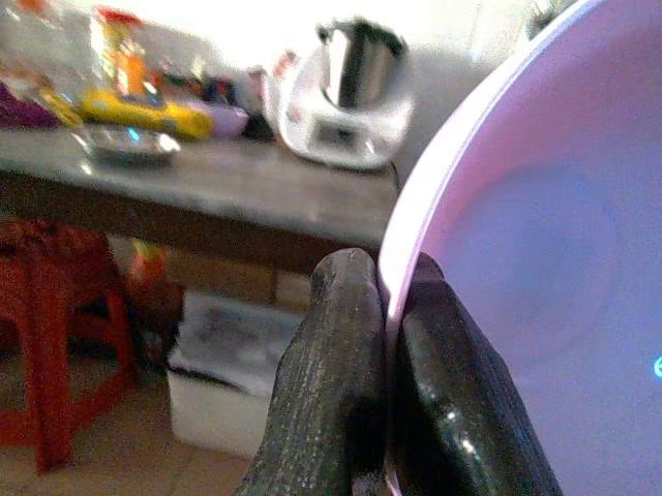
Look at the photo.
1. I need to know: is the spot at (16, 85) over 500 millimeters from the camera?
Yes
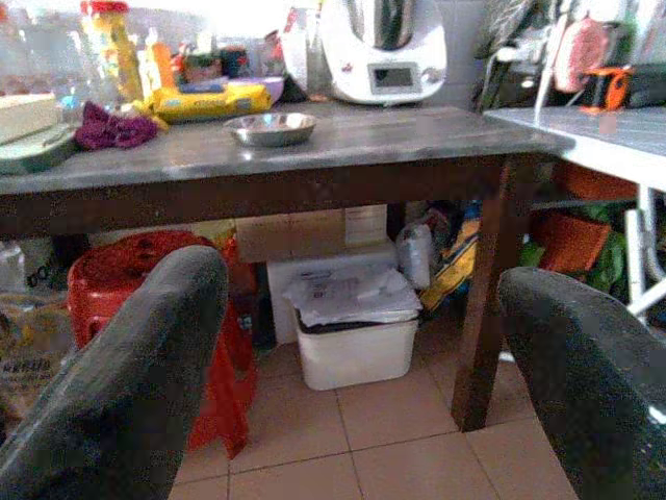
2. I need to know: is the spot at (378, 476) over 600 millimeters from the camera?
Yes
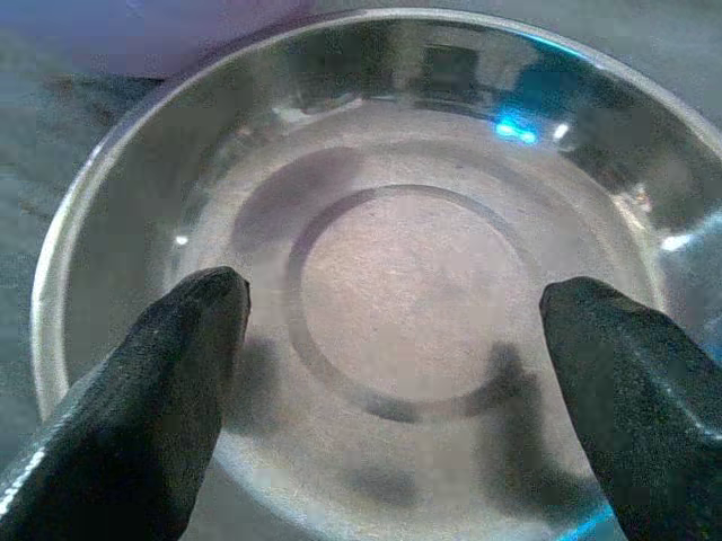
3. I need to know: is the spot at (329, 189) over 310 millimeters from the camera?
No
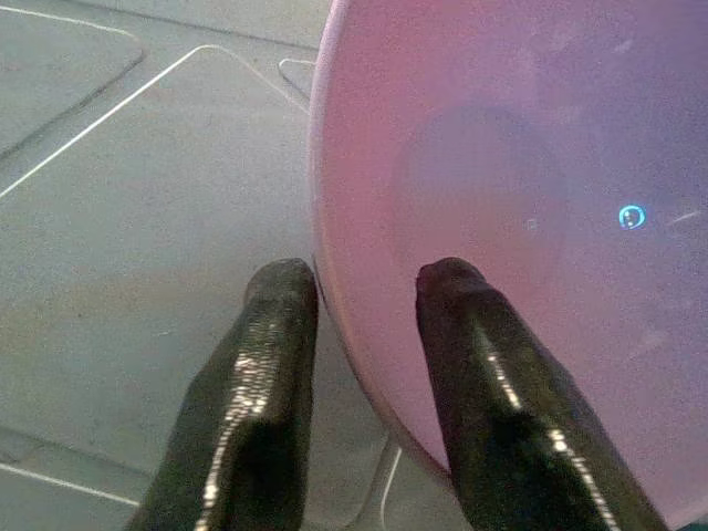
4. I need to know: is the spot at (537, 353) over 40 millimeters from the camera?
Yes
